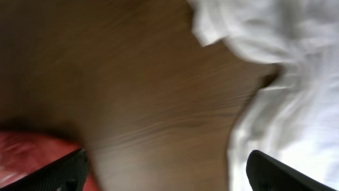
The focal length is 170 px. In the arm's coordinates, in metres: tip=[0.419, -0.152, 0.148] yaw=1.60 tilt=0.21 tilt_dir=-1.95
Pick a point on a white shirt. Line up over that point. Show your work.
White shirt: pixel (286, 79)
Going straight down, the gripper lands at: (190, 82)
Error right in the picture ≈ 0.112 m
Error up in the picture ≈ 0.016 m
Picture right, in the arm's axes = (cos(yaw), sin(yaw)) = (cos(1.60), sin(1.60)) = (-0.029, 1.000)
Picture up, in the arm's axes = (-sin(yaw), cos(yaw)) = (-1.000, -0.029)
Move = error right * picture right + error up * picture up = 0.112 * (-0.029, 1.000) + 0.016 * (-1.000, -0.029) = (-0.019, 0.112) m
New position = tip + move = (0.419, -0.152) + (-0.019, 0.112) = (0.400, -0.040) m
Distance to move = sqrt((-0.019)^2 + 0.112^2) = 0.114 m
Already lined up (within 0.02 m)? 0.114 >= 0.02, so no
